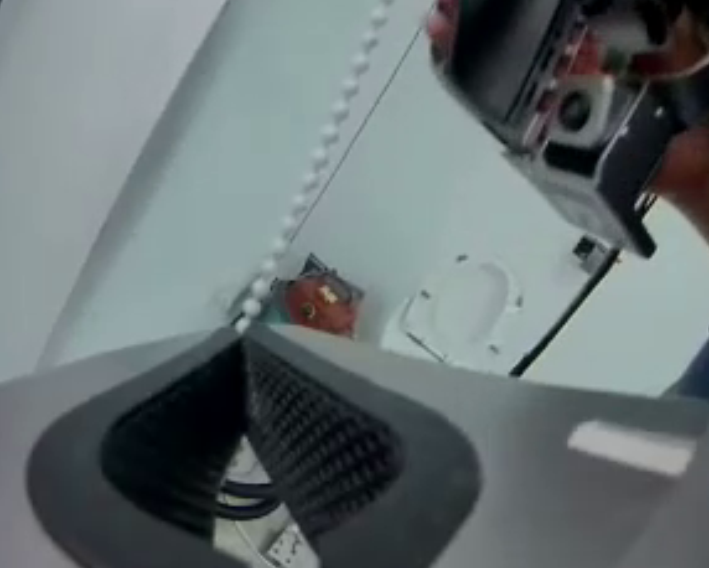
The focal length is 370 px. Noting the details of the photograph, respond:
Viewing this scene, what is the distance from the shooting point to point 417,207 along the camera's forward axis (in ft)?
5.042

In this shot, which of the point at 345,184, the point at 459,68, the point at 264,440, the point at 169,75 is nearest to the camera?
the point at 264,440

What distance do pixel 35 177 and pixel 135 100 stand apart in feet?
0.386

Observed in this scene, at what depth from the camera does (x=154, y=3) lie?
0.507 feet

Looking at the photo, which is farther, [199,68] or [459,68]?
[199,68]

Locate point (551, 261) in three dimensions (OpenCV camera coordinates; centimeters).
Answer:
(82.6, -5.4, 161.3)

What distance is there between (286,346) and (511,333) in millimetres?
1776

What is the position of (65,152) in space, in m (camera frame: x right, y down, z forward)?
(-0.196, -0.079, 0.195)

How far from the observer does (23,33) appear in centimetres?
16.9

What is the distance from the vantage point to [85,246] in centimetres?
21.4

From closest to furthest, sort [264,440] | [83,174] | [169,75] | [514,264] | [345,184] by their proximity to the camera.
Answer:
[264,440] < [169,75] < [83,174] < [345,184] < [514,264]

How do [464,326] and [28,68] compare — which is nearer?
[28,68]

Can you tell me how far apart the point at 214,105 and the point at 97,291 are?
0.175m

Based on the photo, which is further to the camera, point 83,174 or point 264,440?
point 83,174

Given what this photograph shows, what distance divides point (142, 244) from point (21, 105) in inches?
6.03

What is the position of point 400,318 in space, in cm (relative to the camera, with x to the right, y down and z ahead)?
(19.6, 15.0, 171.8)

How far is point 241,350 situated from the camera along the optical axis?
109 millimetres

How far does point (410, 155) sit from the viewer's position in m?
1.471

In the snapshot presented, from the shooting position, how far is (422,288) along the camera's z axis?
1656mm

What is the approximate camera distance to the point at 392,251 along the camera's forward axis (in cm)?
161.5

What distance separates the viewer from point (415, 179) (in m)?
1.501

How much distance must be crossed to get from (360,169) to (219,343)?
135.3 cm

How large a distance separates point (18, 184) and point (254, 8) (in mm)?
235
